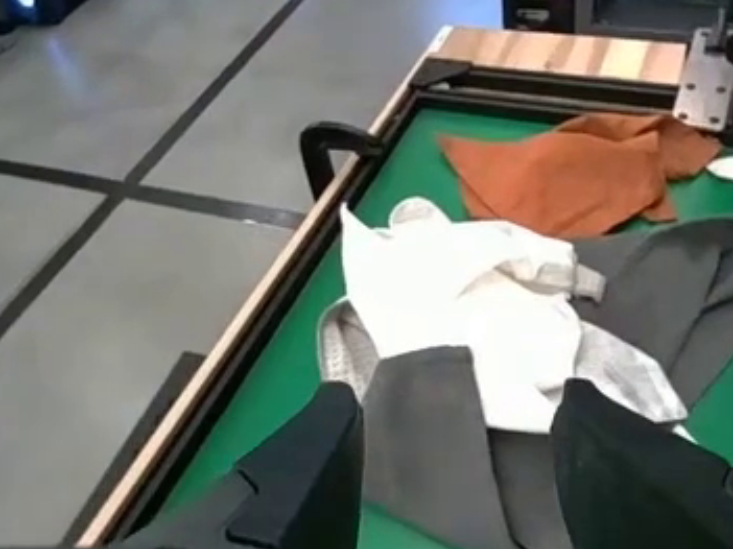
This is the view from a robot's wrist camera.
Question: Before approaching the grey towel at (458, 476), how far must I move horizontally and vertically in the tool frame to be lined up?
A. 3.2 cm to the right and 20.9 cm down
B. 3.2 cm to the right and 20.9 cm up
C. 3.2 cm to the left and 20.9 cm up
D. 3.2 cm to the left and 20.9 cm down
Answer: A

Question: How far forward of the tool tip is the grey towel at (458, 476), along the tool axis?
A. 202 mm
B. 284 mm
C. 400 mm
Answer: B

